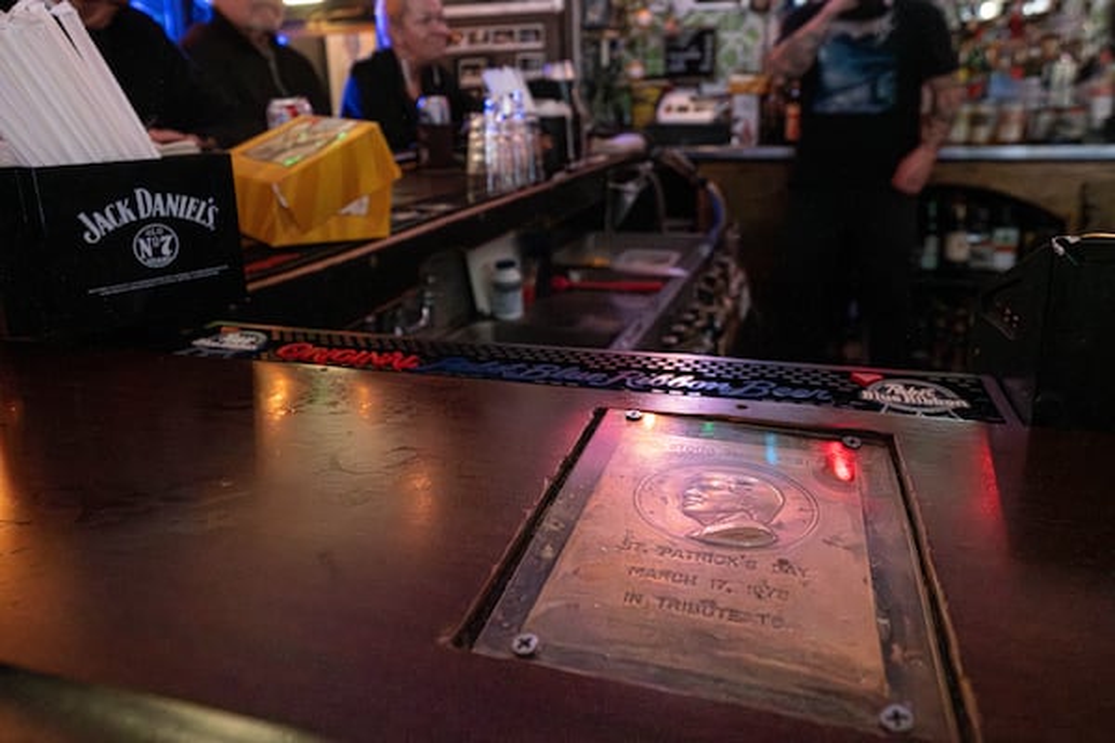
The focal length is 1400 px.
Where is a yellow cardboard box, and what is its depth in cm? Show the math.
Pixel: (314, 182)
Opposite edges: (236, 190), (400, 173)
Size in the image = √((400 − 236)² + (190 − 173)²) = 165 px
True size ≈ 24.2 cm
Depth = focal length × true size ÷ size in the image = 1400 × 24.2 ÷ 165 = 205.3 cm
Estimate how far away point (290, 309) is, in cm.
190.0
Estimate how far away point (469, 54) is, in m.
5.625
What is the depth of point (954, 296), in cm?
473.6
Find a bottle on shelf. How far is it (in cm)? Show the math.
Pixel: (956, 236)
Opposite edges: (954, 272), (959, 194)
Size in the image = √((959 − 954)² + (272 − 194)²) = 78 px
True size ≈ 25.7 cm
Depth = focal length × true size ÷ size in the image = 1400 × 25.7 ÷ 78 = 461.3 cm
